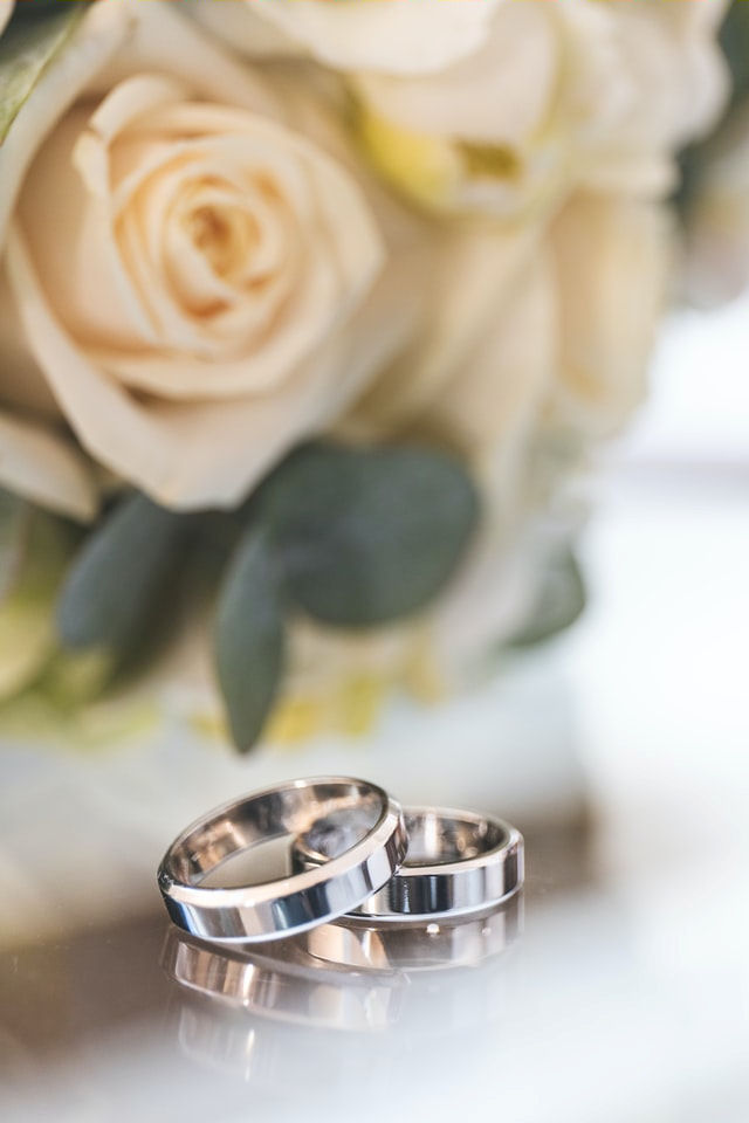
Q1. Let me know the depth of the larger silver ring at (296, 887).
A1. 7.0 inches.

Q2. Find the depth of the green leaf at (249, 638).
A2. 9.0 inches.

Q3. depth check: pixel (4, 578) vs pixel (77, 908), which is farther
A3. Pixel (4, 578).

Q4. What's the distance from my viewpoint to pixel (526, 1)?
A4. 8.5 inches.

Q5. From this vantage point, how far off is pixel (329, 307)?
A5. 8.7 inches.

Q6. Estimate the real-world distance between the green leaf at (249, 638) and pixel (526, 1).
A6. 3.1 inches.

Q7. Between the larger silver ring at (296, 887) and pixel (4, 578), how far is it?
A7. 2.5 inches.

